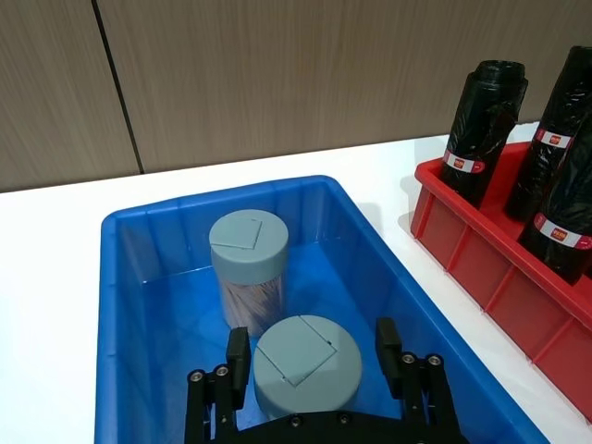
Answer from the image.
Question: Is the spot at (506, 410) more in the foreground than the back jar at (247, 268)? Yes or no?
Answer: Yes

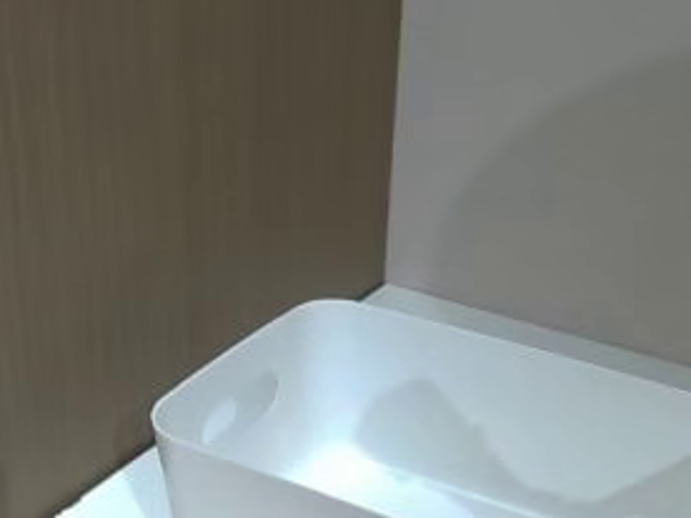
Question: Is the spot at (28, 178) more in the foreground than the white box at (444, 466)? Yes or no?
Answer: Yes

